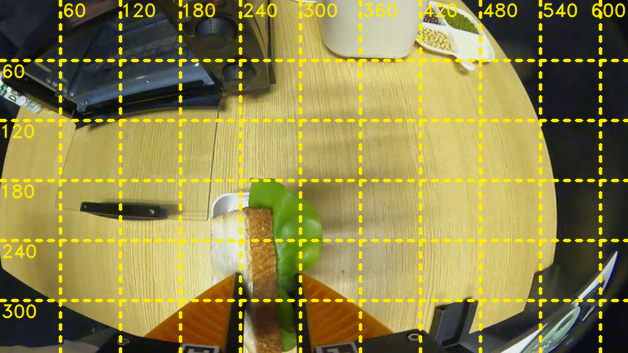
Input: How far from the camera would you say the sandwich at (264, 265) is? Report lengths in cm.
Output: 12.5 centimetres
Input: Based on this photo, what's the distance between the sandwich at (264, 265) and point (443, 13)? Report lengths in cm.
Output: 47.4 centimetres
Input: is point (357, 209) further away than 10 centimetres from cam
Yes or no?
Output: yes
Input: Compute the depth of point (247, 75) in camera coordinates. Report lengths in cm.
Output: 24.6 centimetres
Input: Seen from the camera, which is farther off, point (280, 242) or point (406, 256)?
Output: point (406, 256)
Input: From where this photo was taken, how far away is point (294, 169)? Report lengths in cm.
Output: 29.0 centimetres
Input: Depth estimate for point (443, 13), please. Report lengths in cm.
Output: 31.4 centimetres
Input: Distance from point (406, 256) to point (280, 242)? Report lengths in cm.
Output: 19.4 centimetres
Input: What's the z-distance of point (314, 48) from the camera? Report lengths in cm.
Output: 32.6 centimetres
